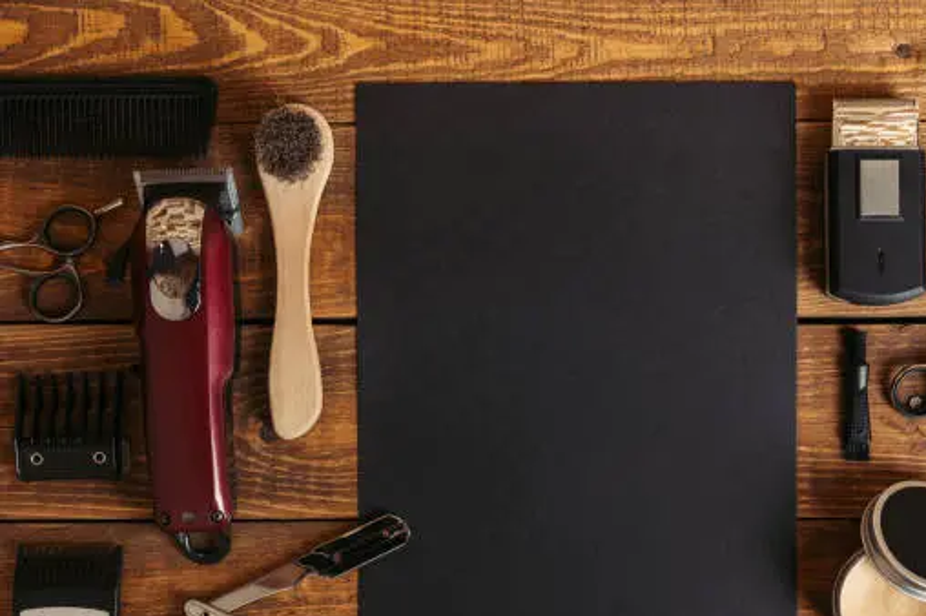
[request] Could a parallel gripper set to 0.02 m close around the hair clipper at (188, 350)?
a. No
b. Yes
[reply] a. No
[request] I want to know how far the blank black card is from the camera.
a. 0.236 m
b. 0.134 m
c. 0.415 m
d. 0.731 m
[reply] d. 0.731 m
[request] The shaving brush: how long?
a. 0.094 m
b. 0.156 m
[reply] b. 0.156 m
